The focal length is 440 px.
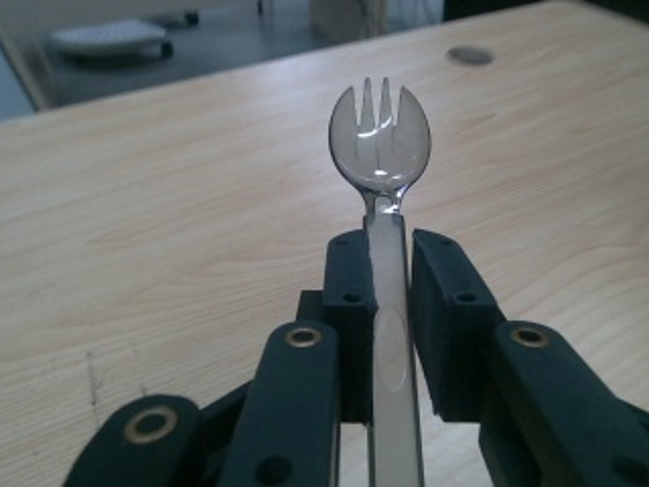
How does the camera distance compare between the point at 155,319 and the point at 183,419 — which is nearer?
the point at 183,419

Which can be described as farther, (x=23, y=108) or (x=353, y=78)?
(x=23, y=108)

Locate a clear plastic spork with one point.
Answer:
[380,143]

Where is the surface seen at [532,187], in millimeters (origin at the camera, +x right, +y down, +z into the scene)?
(145, -39, 300)

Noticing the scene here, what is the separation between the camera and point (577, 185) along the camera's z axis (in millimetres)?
301

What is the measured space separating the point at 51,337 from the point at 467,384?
0.22 m

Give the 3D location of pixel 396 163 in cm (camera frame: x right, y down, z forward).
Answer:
(2.7, -3.0, 16.1)

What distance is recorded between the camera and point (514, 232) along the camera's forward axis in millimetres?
270

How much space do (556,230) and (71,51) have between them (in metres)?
1.86

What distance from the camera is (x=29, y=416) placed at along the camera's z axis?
19.6 cm

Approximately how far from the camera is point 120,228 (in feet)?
0.91

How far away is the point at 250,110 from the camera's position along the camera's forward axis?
37.5 centimetres

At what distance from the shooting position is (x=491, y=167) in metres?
0.32

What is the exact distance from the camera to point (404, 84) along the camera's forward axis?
16.01 inches

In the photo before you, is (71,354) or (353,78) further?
(353,78)

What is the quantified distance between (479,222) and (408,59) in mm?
241

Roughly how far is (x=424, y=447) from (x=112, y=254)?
0.658 feet

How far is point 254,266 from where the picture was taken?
254mm
